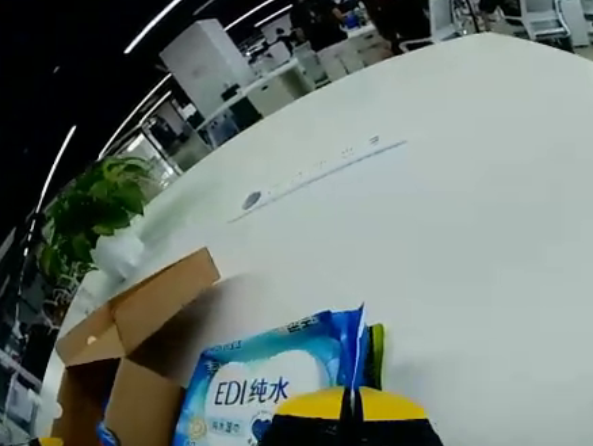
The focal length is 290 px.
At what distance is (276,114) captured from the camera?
969 millimetres

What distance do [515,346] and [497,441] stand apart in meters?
0.06

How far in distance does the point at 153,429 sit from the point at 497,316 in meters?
0.26

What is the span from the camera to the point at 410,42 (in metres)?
1.89

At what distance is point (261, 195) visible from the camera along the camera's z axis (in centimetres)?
48.6

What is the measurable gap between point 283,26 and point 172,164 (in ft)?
12.33

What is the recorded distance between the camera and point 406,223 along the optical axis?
0.25m

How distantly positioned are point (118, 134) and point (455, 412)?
7191 millimetres

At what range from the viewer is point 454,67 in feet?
1.61

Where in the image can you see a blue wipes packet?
(263, 395)

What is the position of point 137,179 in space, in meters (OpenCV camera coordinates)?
(-0.394, -0.113, 0.623)

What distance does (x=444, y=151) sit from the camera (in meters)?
0.30

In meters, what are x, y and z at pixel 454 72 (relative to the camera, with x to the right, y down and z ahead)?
(0.304, -0.324, 0.468)

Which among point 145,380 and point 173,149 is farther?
point 173,149

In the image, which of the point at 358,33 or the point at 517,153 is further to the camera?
the point at 358,33

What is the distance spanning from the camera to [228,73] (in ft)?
15.77

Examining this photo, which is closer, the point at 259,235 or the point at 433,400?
the point at 433,400

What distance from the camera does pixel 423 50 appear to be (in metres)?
0.71
